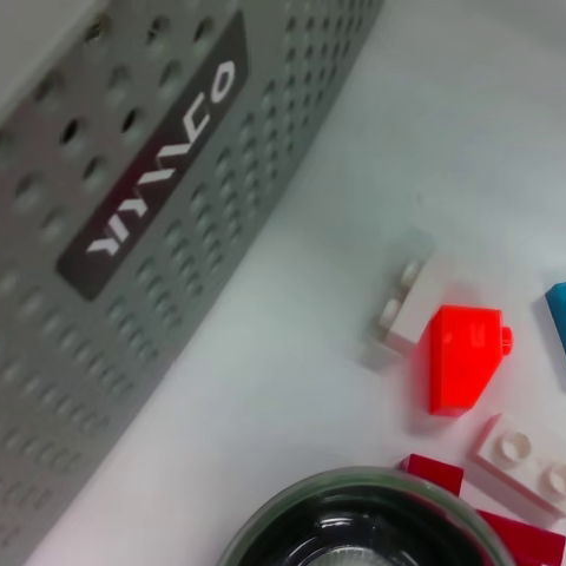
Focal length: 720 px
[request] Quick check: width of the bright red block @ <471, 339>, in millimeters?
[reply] Approx. 20 millimeters.
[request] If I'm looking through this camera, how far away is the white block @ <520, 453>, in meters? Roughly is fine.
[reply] Approx. 0.21 meters.
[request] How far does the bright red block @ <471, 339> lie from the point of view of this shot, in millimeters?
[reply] Approx. 215 millimeters.
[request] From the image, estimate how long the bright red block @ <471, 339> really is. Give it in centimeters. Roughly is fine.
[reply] Approx. 3 centimeters.
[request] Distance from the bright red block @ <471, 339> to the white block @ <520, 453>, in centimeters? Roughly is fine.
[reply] Approx. 4 centimeters.
